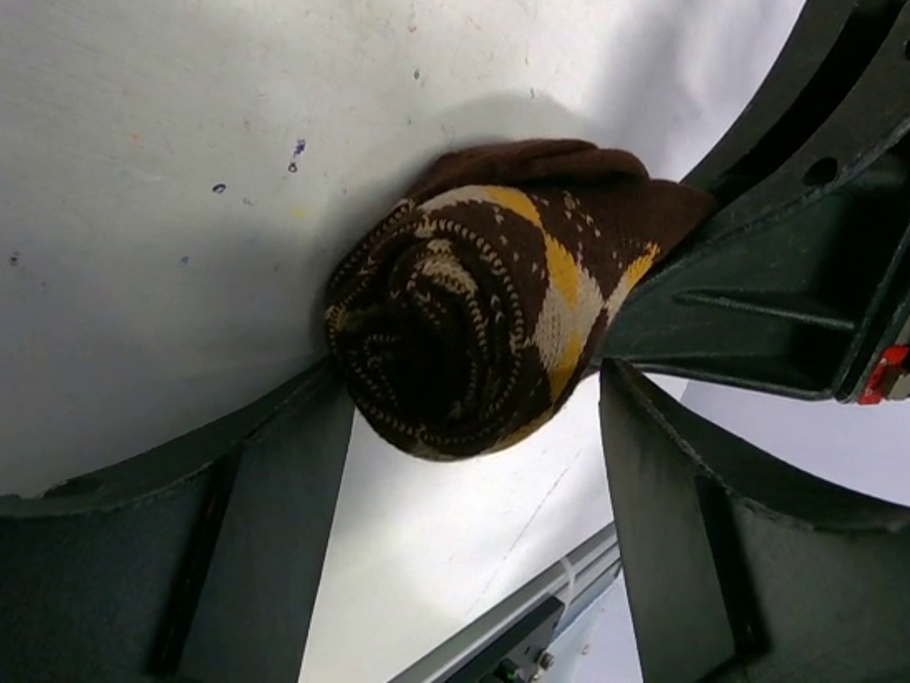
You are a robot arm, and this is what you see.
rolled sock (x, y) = (468, 319)
